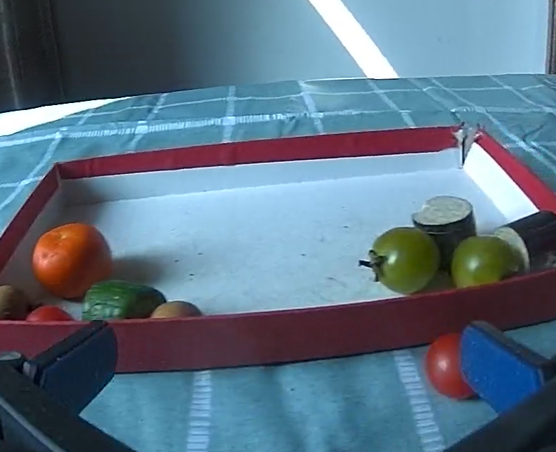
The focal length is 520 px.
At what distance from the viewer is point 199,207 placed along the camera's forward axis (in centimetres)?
35.6

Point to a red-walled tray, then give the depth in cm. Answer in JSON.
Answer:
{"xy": [276, 332], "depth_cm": 21.1}

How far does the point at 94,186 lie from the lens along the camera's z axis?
36.7 centimetres

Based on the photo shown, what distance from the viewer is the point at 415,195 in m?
0.355

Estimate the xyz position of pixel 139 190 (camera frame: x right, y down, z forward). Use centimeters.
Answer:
(-10.1, -2.5, 37.1)

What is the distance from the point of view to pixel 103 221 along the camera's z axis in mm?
346

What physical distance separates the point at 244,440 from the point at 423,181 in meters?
0.245

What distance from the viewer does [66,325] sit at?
0.660 feet

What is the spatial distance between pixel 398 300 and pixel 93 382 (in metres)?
0.129

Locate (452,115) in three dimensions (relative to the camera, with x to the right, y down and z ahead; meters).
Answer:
(0.177, -0.111, 0.504)

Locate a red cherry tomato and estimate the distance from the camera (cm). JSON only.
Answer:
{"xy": [445, 366], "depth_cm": 19.2}

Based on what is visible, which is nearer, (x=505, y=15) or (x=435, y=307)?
(x=435, y=307)

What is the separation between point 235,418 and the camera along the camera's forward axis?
0.199 metres

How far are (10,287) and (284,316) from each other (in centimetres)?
13.6

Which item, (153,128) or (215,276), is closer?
(215,276)

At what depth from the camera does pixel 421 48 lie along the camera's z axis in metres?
1.078

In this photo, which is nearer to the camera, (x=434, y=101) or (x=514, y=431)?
(x=514, y=431)

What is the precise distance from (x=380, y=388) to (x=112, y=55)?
1.236 m

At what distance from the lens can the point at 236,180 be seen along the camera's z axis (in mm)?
374
